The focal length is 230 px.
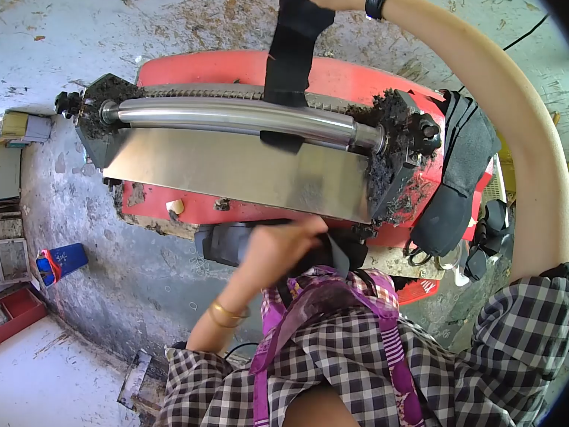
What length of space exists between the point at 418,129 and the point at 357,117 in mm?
162

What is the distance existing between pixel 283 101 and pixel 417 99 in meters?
0.211

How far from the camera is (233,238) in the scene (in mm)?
503

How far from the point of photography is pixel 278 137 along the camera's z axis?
32.0 cm

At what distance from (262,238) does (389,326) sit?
19.1 cm

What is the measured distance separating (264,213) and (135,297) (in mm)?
1486

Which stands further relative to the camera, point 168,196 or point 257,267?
point 168,196

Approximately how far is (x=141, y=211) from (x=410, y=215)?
2.095 feet

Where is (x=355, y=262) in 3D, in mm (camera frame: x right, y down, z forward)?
(175, 120, 531)

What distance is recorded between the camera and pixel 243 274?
0.978ft

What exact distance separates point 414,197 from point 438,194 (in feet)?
0.184

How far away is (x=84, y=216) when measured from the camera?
1286 millimetres

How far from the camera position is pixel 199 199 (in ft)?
1.747

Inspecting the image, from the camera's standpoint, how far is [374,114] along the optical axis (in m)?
0.333

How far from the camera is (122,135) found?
36.1cm

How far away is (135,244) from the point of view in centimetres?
130.7

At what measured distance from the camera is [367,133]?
28.0 centimetres

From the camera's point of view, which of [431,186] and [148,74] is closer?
[431,186]

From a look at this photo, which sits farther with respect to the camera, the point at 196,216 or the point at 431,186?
the point at 196,216

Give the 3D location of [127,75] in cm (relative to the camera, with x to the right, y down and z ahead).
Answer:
(-82.0, -74.6, 83.1)

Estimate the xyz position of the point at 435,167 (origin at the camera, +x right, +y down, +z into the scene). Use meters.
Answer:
(0.198, -0.058, 0.246)
